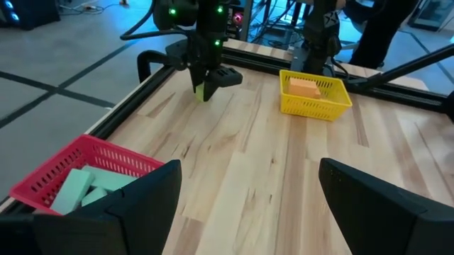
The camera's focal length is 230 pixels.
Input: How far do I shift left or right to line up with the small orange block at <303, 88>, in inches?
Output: 6.0 in right, more or less.
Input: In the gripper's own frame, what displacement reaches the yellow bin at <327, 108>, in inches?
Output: The fingertips will meet the yellow bin at <327, 108> after a gripper-frame move of 7.9 in right, 2.8 in down and 15.2 in forward.
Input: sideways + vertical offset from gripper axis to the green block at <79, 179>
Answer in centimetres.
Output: The gripper should go 21.8 cm left and 11.7 cm down.
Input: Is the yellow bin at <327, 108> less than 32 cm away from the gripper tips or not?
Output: no
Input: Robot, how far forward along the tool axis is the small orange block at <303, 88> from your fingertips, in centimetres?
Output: 41.7 cm more.
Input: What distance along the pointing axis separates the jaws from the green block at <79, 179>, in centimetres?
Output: Roughly 17.6 cm ahead of the tips.
